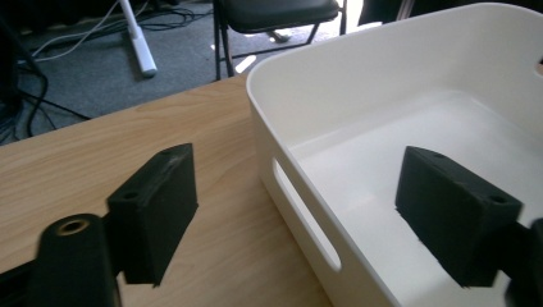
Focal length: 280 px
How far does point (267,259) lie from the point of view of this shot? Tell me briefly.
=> From the lens, point (267,259) is about 7.8in away.
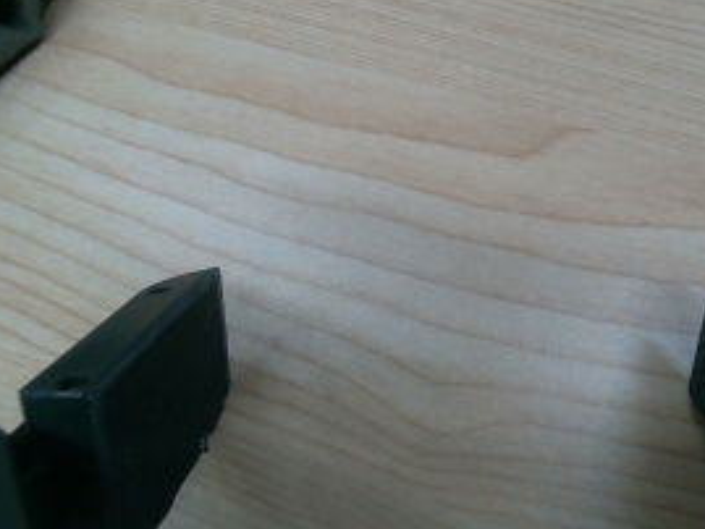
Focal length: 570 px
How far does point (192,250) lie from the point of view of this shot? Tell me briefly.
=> From the lens, point (192,250) is about 4.7in away.
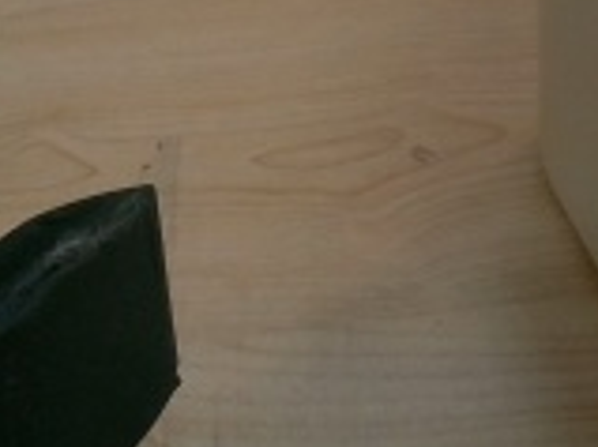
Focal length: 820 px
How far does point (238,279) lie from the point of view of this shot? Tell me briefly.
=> From the lens, point (238,279) is about 7.5in away.
